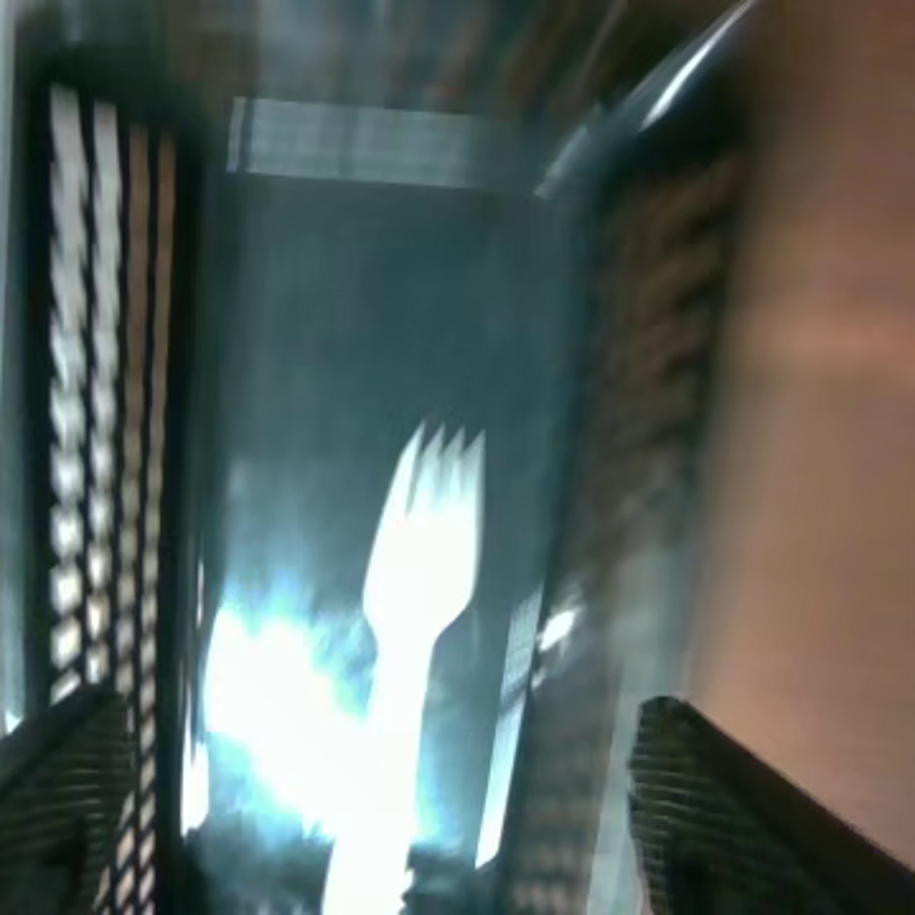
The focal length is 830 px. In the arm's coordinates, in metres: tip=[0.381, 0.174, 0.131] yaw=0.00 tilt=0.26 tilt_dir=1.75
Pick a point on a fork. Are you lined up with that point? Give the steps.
Fork: at (425, 545)
Spot straight below the gripper: (402, 491)
Error right in the image ≈ 0.007 m
Error up in the image ≈ -0.016 m
Image right, in the arm's axes = (cos(yaw), sin(yaw)) = (cos(0.00), sin(0.00)) = (1.000, 0.000)
Image up, in the arm's axes = (-sin(yaw), cos(yaw)) = (0.000, 1.000)
Move = error right · image right + error up · image up = 0.007 · (1.000, 0.000) + (-0.016) · (0.000, 1.000) = (0.007, -0.016) m
New position = tip + move = (0.381, 0.174) + (0.007, -0.016) = (0.388, 0.158) m
Length of the move = √(0.007² + (-0.016)²) = 0.017 m
Lined up (within 0.02 m)? 0.017 < 0.02, so yes
